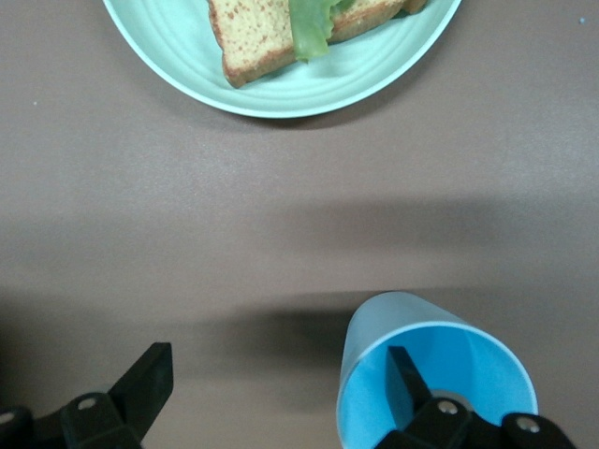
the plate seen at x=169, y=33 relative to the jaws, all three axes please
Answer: The plate seen at x=169, y=33 is 0.064 m left, 0.168 m up and 0.052 m forward.
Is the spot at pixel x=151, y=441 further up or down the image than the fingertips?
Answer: In the image, the spot at pixel x=151, y=441 appears further down.
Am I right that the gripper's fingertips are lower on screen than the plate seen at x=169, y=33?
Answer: Yes.
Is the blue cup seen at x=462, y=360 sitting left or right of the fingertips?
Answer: My answer: right.
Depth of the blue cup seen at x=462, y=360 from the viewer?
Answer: 0.191 m, roughly.
